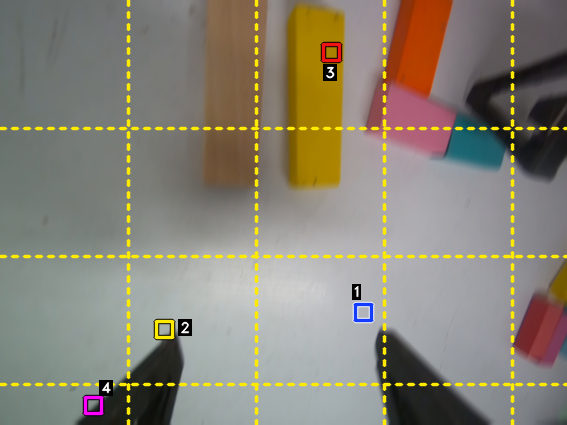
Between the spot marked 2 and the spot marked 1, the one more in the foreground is the spot marked 2.
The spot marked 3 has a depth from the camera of 131 mm.
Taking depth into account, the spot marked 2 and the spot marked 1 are 142 mm apart.
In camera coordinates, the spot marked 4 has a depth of 141 mm.
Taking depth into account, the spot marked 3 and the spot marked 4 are 235 mm apart.
